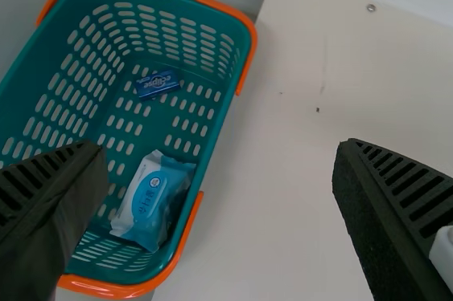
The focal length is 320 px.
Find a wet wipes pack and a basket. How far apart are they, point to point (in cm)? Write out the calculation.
Wet wipes pack: at (154, 199), depth ≈ 46.6 cm
Basket: at (112, 28), depth ≈ 49.7 cm
Offset across the image ≈ 27.5 cm
Depth offset = 49.7 - 46.6 = 3.1 cm
Total distance = √(offset across the image² + depth offset²) = √(27.5² + 3.1²) = 27.7 cm
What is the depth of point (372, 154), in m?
0.103
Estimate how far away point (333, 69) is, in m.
0.474
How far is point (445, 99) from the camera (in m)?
0.477
